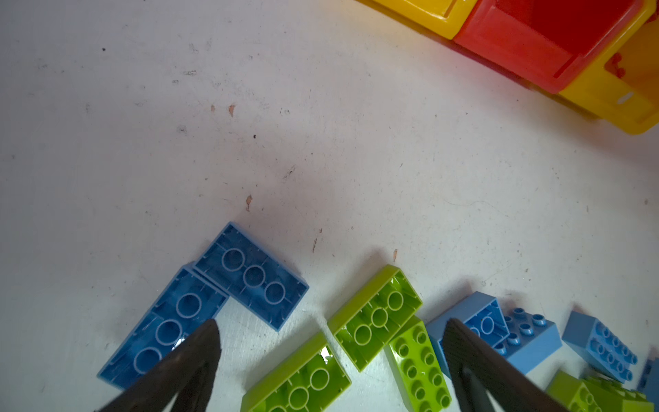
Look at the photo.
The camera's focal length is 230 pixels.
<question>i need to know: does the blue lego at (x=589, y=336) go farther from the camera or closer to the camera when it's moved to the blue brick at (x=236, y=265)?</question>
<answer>closer</answer>
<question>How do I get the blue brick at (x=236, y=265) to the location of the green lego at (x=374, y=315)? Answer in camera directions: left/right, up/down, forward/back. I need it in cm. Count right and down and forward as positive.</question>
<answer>[9, 4, 3]</answer>
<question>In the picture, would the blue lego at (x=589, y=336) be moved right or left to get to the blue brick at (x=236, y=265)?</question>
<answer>left</answer>
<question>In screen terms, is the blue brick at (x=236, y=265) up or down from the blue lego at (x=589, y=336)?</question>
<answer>up</answer>
